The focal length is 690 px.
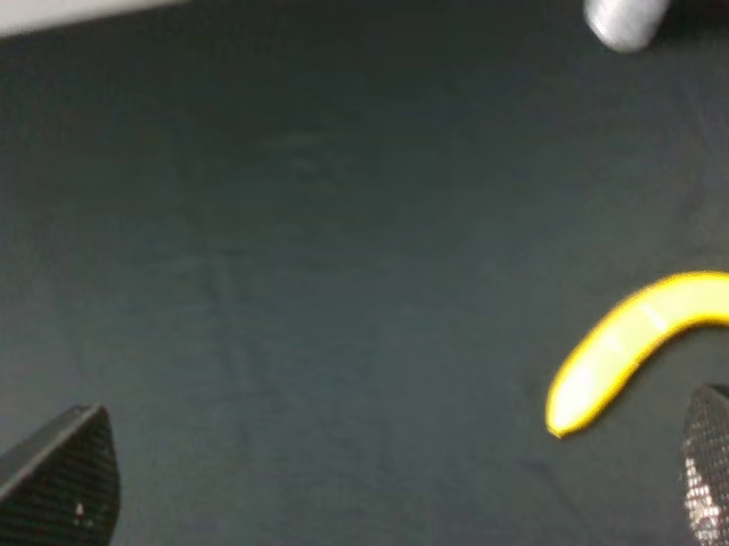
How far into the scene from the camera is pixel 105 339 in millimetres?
460

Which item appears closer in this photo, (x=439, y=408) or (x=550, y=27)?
(x=439, y=408)

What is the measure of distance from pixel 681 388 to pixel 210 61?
1.350ft

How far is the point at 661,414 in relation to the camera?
18.25 inches

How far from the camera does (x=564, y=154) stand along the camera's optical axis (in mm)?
518

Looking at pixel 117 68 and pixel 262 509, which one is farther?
pixel 117 68

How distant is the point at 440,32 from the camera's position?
0.545m

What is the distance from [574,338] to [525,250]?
0.229 ft

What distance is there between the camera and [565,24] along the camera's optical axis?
0.554 meters

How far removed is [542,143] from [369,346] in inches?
8.00

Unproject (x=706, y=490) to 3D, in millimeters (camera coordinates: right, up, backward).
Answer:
(50, -32, -103)

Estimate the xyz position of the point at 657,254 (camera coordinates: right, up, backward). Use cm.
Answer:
(20.5, 1.7, -49.8)

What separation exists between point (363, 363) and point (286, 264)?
8.8 cm

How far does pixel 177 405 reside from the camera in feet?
1.474

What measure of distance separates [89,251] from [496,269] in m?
0.282

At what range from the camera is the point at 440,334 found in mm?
472

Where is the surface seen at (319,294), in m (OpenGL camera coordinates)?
(-0.036, -0.012, -0.476)

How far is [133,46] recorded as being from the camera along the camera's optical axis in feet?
1.729

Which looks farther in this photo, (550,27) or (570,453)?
(550,27)

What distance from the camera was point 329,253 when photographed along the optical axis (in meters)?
0.485

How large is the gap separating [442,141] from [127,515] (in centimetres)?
33.3
